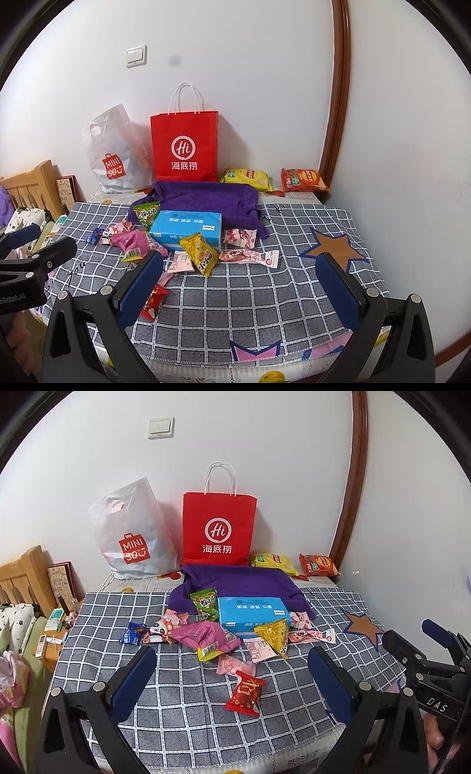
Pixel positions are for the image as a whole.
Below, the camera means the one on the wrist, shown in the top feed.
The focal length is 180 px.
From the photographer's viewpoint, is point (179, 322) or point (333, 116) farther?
point (333, 116)

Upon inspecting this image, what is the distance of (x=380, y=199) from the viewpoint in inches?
16.93

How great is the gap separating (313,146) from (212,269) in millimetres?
645

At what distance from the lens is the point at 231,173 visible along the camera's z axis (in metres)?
0.674

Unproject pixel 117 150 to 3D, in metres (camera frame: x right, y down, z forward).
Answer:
(-0.420, -0.173, 0.503)

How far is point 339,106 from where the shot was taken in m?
0.582

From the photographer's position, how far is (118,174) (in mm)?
551

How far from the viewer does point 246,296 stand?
0.971ft

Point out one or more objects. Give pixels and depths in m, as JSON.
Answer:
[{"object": "yellow triangular bag", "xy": [201, 256], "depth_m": 0.331}, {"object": "red packet", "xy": [153, 301], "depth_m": 0.252}]

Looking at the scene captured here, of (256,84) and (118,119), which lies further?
(256,84)

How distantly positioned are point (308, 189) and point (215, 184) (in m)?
0.371

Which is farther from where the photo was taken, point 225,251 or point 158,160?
point 158,160

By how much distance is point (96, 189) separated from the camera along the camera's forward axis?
731 millimetres

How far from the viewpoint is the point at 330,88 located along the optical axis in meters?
0.574

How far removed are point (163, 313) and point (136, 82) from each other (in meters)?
0.744

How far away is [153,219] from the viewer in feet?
1.318

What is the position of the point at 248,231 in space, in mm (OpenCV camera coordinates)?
(21, 77, 448)

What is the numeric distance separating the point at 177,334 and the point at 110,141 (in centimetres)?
59.2
